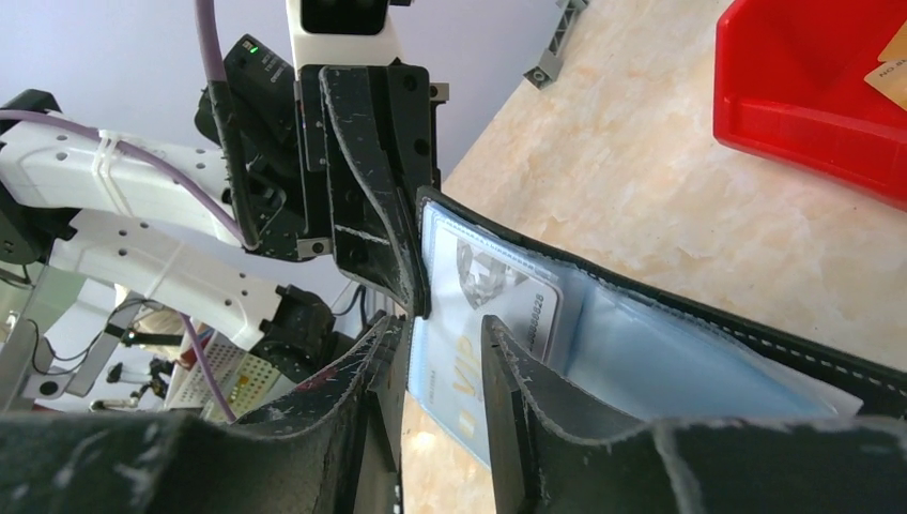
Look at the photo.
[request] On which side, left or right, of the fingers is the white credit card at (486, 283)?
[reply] Right.
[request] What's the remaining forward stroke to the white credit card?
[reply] 1.4 cm.
